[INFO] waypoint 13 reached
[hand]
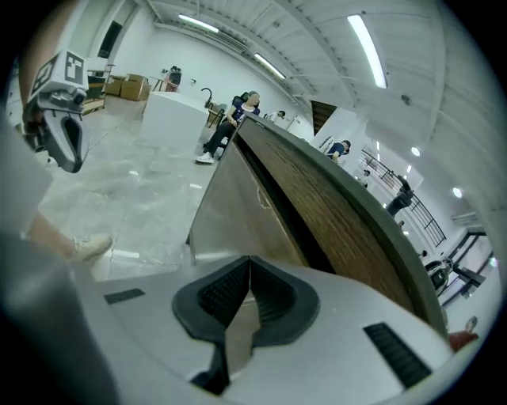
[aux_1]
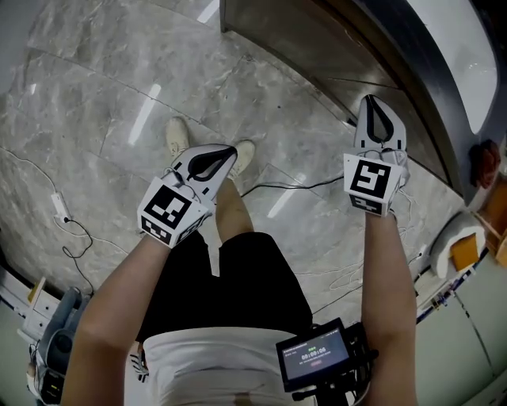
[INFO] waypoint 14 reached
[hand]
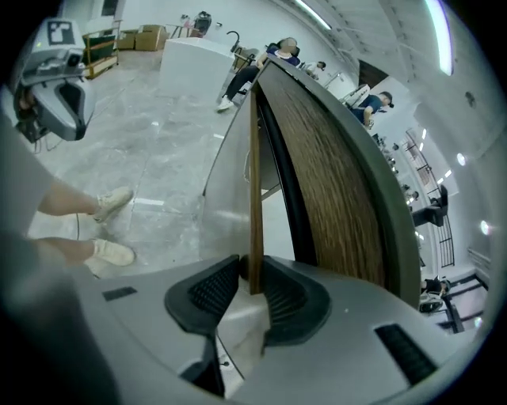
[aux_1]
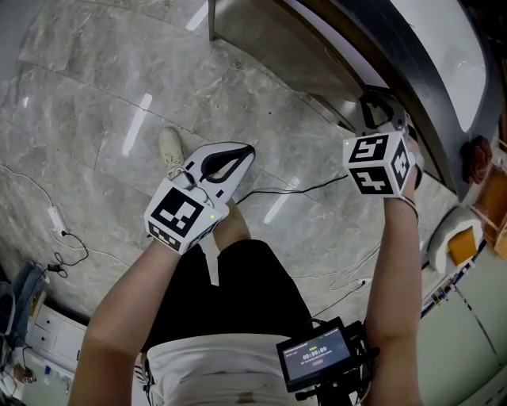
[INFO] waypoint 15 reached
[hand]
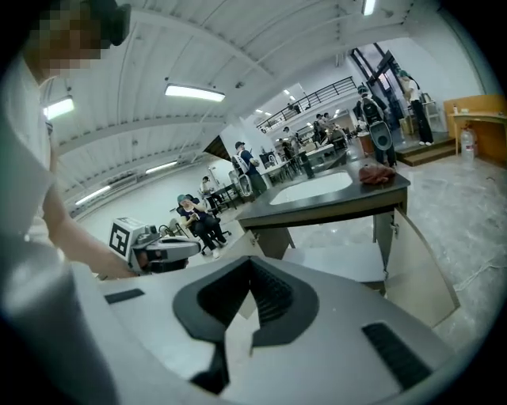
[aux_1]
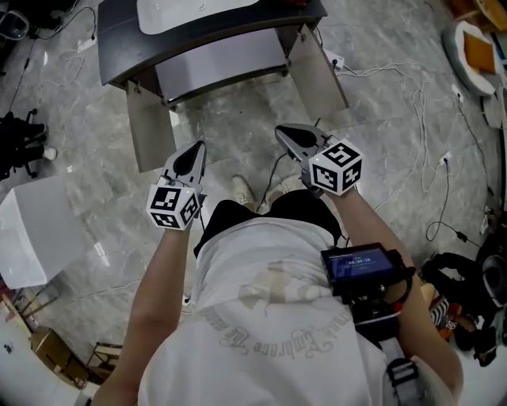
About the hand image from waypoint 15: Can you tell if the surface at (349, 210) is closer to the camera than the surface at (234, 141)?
yes

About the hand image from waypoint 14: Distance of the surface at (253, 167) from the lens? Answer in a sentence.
From the lens, the surface at (253, 167) is about 13.0 cm away.

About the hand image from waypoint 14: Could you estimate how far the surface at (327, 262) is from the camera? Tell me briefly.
The surface at (327, 262) is at a depth of 7.0 cm.

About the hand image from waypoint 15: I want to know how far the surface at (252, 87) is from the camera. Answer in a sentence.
The camera sees the surface at (252, 87) at a depth of 233.7 cm.

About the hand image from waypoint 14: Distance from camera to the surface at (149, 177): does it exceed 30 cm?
yes

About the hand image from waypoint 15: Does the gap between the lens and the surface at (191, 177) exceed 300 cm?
yes

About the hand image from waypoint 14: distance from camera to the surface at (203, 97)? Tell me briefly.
The depth at the surface at (203, 97) is 112.7 cm.

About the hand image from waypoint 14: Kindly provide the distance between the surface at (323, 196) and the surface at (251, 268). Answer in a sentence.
Taking depth into account, the surface at (323, 196) and the surface at (251, 268) are 8.9 cm apart.

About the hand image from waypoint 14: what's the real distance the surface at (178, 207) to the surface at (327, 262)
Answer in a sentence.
The estimated distance from the surface at (327, 262) to the surface at (178, 207) is 77.6 cm.

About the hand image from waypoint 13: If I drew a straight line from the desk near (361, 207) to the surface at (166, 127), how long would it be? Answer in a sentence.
Between the desk near (361, 207) and the surface at (166, 127), the distance is 170.1 cm.

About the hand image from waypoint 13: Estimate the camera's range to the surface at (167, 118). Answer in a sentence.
The range from the camera to the surface at (167, 118) is 103.9 cm.

